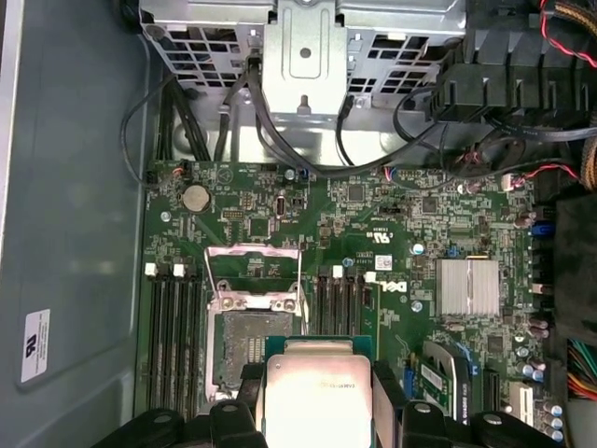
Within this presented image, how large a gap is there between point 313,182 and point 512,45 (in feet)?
0.504

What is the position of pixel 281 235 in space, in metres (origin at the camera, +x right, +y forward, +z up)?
(-0.012, 0.285, -0.006)

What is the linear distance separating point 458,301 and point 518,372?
0.247 feet

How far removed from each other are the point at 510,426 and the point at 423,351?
16.6cm

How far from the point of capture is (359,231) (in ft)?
0.940

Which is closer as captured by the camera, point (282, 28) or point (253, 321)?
point (282, 28)

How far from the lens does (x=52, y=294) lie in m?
0.177

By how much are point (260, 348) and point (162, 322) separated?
0.076 meters

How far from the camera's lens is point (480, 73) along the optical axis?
0.717 ft

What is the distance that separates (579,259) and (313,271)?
178mm

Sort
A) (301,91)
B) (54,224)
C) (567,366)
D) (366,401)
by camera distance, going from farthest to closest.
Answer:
(567,366), (301,91), (54,224), (366,401)

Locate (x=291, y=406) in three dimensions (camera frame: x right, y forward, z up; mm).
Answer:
(-2, 146, -71)

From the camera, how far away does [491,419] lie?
0.103 metres

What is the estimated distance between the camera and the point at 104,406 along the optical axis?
23.7 centimetres

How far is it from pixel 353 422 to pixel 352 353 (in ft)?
0.086

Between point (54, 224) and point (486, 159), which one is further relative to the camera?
point (486, 159)

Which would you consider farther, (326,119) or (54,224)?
(326,119)

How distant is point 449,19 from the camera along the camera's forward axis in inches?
8.51

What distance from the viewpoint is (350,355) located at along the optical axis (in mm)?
153

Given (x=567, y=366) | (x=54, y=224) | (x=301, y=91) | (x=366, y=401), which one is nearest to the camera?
(x=366, y=401)

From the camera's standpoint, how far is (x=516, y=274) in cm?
28.6

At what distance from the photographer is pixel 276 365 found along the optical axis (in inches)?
5.87

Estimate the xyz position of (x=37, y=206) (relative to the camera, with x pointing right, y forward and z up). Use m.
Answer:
(-0.112, 0.158, 0.009)
